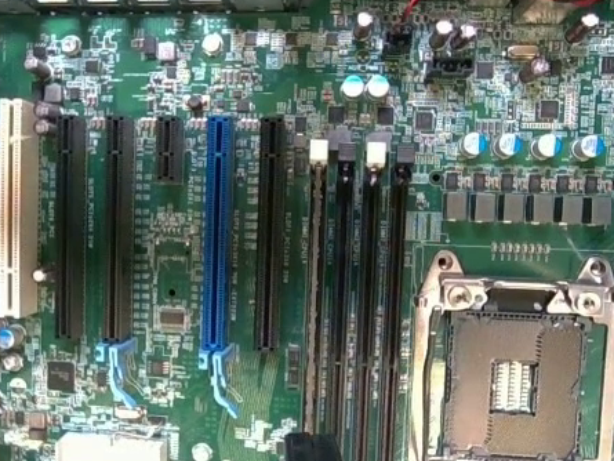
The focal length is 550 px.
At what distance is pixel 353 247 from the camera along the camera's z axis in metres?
0.215

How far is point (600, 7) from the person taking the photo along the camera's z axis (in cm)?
21.1

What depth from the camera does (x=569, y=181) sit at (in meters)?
0.212

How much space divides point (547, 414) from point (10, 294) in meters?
0.215

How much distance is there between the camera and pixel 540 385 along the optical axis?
21.4 centimetres

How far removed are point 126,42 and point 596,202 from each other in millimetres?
192

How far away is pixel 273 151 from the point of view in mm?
208

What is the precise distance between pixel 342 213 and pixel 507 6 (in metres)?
0.099

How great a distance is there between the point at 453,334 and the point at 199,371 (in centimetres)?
10.3

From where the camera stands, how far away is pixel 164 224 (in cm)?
21.9

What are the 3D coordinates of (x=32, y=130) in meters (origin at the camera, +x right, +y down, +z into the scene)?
(-0.109, -0.040, 0.209)

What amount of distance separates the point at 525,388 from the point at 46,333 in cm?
19.6

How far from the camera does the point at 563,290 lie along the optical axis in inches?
8.30

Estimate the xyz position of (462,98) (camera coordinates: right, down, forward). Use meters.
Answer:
(0.060, -0.051, 0.214)

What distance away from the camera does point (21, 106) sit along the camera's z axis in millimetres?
203

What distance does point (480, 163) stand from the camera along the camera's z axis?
0.214 metres

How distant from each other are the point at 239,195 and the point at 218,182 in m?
0.012

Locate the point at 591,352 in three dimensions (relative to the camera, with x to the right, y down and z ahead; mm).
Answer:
(109, 47, 214)
